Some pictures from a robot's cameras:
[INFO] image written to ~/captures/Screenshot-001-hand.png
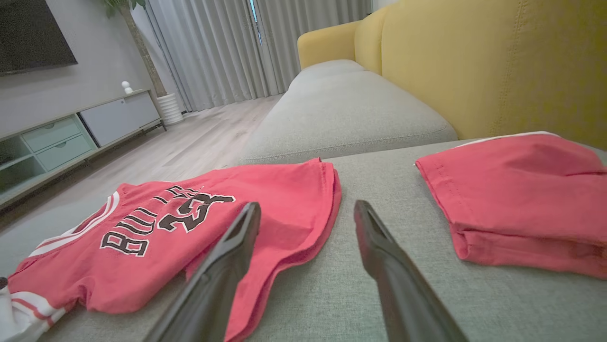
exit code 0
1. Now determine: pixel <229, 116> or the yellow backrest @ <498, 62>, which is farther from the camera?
pixel <229, 116>
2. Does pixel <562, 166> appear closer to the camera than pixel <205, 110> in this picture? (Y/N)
Y
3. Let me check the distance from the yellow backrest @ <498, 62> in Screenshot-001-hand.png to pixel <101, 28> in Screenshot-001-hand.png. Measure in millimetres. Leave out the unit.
3521
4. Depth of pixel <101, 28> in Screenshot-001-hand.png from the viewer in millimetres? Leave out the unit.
2374
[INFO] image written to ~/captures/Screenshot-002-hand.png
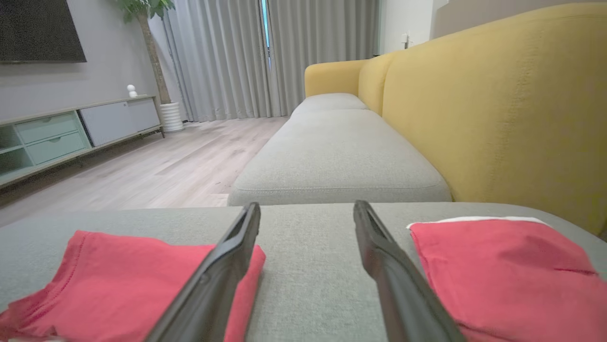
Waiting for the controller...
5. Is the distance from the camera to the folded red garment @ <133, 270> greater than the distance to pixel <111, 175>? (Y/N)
N
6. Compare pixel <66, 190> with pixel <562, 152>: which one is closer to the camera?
pixel <562, 152>
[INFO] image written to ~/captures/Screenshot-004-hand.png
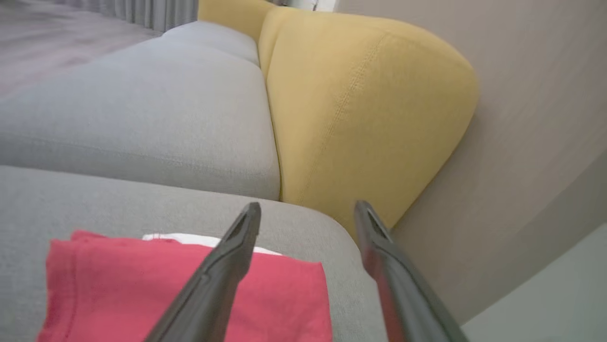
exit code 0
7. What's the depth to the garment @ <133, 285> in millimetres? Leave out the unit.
153
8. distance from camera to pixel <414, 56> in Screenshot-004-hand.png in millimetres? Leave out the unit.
367
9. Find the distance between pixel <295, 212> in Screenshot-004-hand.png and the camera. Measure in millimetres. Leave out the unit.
408
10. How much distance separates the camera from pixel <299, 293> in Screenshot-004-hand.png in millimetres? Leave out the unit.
194
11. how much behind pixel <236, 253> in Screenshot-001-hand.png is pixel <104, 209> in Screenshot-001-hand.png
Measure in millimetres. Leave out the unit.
271
